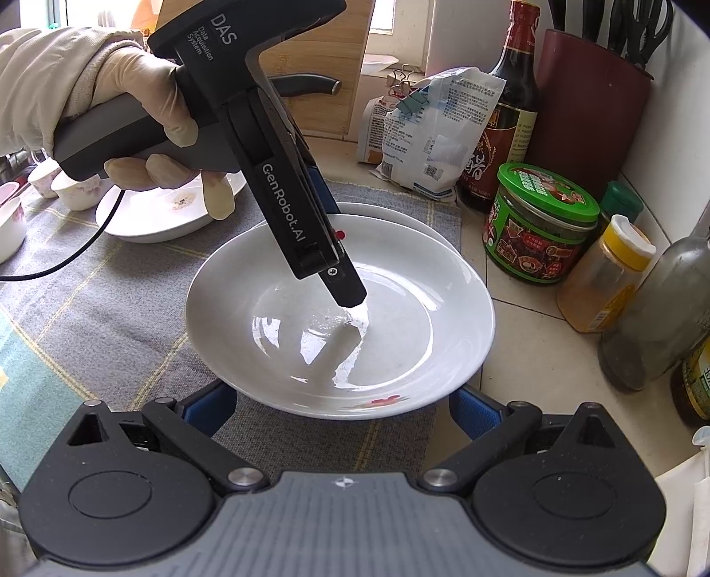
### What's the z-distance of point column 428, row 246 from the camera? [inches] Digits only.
7.3

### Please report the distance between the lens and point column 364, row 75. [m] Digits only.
0.358

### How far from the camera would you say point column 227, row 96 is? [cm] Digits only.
10.3

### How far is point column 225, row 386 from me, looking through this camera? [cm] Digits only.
11.5

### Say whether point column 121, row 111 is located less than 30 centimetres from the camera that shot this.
yes

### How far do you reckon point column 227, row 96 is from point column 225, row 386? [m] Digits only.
0.112

